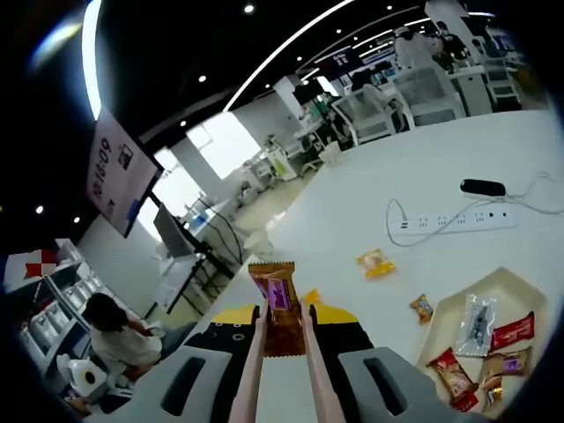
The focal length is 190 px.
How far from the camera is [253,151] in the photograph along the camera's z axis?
530.5cm

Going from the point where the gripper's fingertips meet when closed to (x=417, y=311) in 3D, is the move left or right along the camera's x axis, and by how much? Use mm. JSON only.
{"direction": "right", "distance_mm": 177}

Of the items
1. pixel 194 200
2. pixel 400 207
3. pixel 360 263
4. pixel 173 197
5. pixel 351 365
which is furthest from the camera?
pixel 194 200

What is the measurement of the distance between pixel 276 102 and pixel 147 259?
631.3 cm

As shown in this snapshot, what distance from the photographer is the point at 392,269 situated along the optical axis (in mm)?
278

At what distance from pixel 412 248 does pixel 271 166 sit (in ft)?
13.826

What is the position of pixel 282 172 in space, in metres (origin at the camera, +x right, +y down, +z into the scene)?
(-0.068, -1.004, 4.016)

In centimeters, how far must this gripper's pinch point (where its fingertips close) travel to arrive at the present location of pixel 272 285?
2.1

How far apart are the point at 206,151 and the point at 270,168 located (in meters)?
1.901

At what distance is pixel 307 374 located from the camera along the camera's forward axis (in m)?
0.213

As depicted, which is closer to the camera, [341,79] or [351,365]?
[351,365]

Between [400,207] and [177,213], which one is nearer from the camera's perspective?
[400,207]

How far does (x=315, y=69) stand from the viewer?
4.995 meters

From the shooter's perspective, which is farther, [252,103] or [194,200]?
[252,103]

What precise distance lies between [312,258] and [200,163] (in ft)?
15.879

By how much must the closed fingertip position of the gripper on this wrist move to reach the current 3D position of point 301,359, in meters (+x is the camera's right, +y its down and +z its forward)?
(0.016, 0.180, 0.117)

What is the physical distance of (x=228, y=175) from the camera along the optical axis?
484.2cm

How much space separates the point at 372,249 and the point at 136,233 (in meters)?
4.428

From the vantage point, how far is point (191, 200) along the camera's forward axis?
420.4cm

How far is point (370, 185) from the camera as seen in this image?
52.9 cm

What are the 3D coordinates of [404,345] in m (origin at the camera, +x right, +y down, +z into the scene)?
(0.160, 0.172, 0.167)

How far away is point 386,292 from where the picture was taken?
0.838 feet

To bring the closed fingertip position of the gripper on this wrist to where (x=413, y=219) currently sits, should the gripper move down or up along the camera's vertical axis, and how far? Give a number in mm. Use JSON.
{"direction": "up", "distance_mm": 51}

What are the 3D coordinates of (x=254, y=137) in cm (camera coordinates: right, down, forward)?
(-96.6, -247.3, 533.1)

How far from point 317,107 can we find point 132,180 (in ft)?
12.124

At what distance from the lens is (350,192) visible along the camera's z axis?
0.574 meters

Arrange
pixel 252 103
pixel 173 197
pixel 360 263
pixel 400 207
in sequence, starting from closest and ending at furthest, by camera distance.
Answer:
1. pixel 360 263
2. pixel 400 207
3. pixel 173 197
4. pixel 252 103
